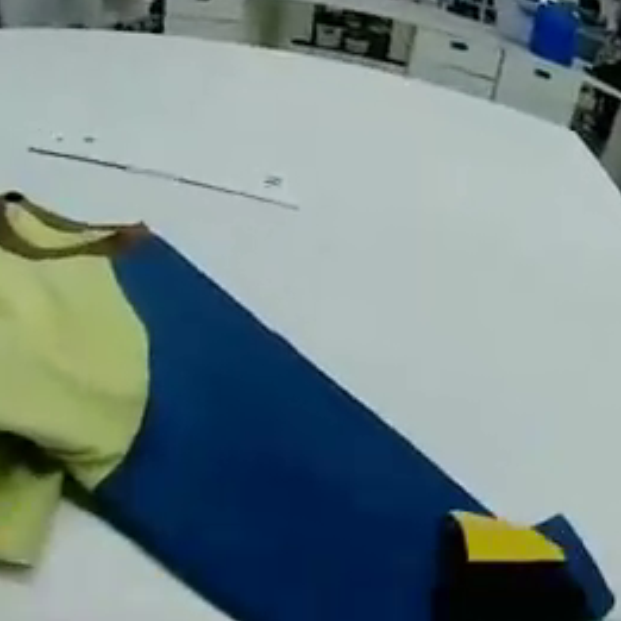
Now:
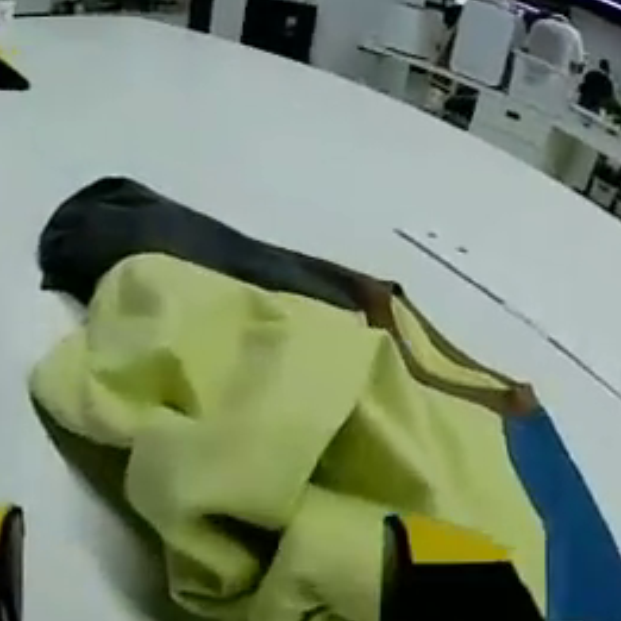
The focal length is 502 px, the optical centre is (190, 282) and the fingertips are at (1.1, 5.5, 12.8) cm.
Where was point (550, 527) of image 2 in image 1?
[154, 323]
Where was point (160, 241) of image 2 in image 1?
out of view
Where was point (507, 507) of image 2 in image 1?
[113, 324]
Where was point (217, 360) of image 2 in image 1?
out of view
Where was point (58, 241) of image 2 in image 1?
out of view
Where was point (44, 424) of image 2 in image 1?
out of view
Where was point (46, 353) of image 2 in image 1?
out of view
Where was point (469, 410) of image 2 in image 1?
[77, 263]
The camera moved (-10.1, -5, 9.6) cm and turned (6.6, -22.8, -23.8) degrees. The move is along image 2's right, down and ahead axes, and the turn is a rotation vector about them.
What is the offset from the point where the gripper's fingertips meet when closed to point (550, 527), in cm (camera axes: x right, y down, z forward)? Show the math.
Match in image 1: (154, 323)
Lens distortion: too large to triangulate
Depth ~ 18.4 cm
Right of the camera ~ 18.3 cm
Down from the camera ~ 12.5 cm
Offset = (right, down, depth) - fingertips = (18.3, 12.5, 18.4) - (1.1, 5.5, 12.8) = (17.2, 7.0, 5.6) cm
Between the fingers? no
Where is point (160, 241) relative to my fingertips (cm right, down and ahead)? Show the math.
Match in image 1: out of view, so can't triangulate
Depth ~ 31.6 cm
Right of the camera = (x - centre x) * depth / focal length = (160 - 190) * 31.6 / 502 = -1.9 cm
Down from the camera = (y - centre y) * depth / focal length = (241 - 282) * 31.6 / 502 = -2.6 cm
Offset = (right, down, depth) - fingertips = (-1.9, -2.6, 31.6) - (1.1, 5.5, 12.8) = (-3.0, -8.1, 18.8) cm
Between the fingers? no
